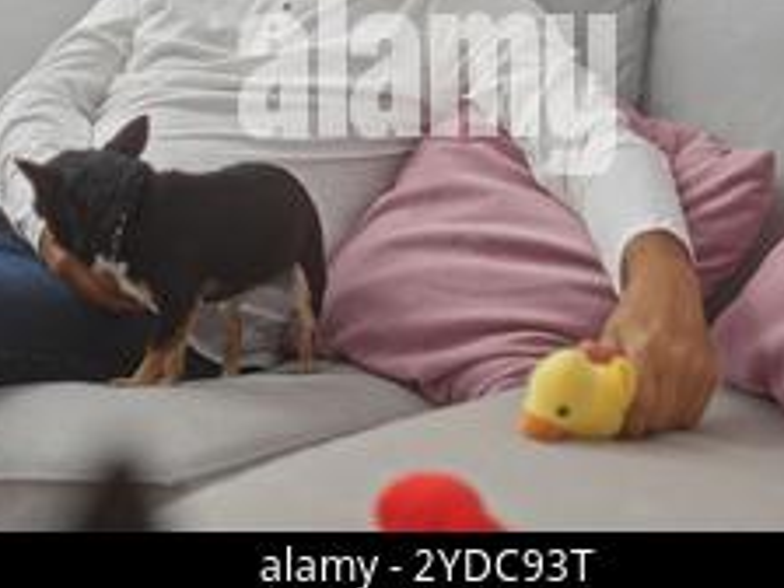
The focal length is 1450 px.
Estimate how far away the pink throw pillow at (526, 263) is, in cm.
126.2
